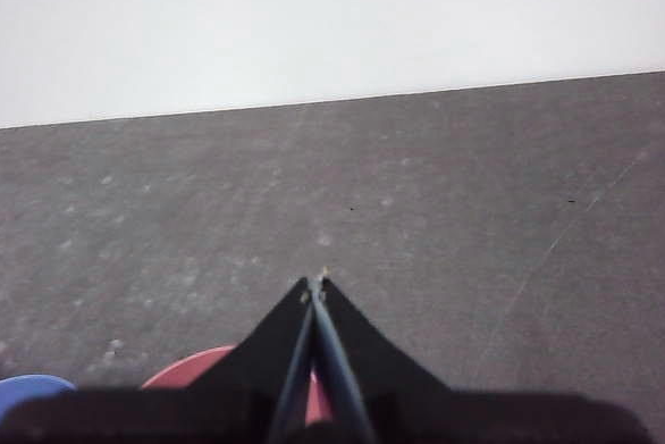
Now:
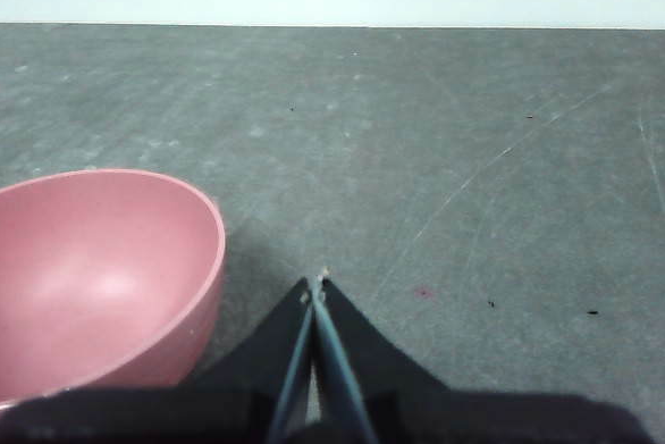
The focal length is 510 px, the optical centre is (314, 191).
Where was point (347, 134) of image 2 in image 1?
[406, 236]
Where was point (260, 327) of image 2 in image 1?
on the gripper
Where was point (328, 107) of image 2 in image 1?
[383, 202]
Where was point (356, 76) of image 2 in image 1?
[404, 161]
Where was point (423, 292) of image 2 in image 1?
hidden
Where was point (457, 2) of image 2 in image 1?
[489, 63]
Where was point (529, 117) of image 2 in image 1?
[571, 201]
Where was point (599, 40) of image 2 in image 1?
[632, 90]
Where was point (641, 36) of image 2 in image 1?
out of view
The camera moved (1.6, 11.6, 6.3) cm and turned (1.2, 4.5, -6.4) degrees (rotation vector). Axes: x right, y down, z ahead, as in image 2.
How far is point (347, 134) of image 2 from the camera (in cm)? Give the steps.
In image 1: (406, 236)
Lens distortion: small
Corrected for the turn = (406, 236) rotated by (-1.2, -4.5, 6.4) degrees = (359, 254)
Parallax in y = 254 - 134 = 120 px
Pixels from centre = 254 - 191 = 63 px
Depth = (focal length × move down - pixels from centre × move ahead) / parallax = (510 × 11.6 - 63 × 6.3) / 120 = (5916 - 396.9) / 120 = 5519.1 / 120 = 46.0 cm
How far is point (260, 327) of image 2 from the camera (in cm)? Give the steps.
In image 1: it moves with the camera, so can't triangulate
Estimated depth ≈ 10.0 cm
